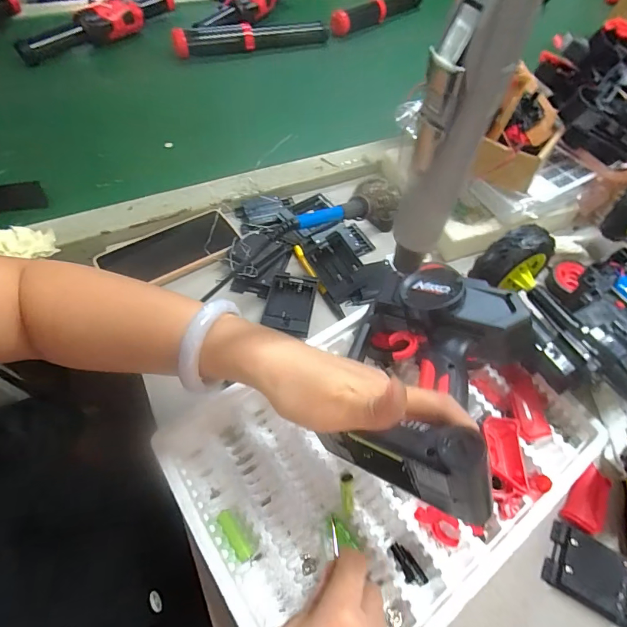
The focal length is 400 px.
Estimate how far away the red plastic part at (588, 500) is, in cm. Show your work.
Edge pixels: (597, 467), (570, 524)
Physical span ≈ 6.0 cm
Apparent span = √((597 - 570)² + (524 - 467)²) = 63 px
Depth = focal length · physical span / apparent span = 400 · 6.0 / 63 = 38.1 cm
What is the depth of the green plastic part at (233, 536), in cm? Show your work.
Edge pixels: (222, 510), (251, 560)
Physical span ≈ 4.8 cm
Apparent span = √((251 - 222)² + (560 - 510)²) = 58 px
Depth = focal length · physical span / apparent span = 400 · 4.8 / 58 = 33.1 cm
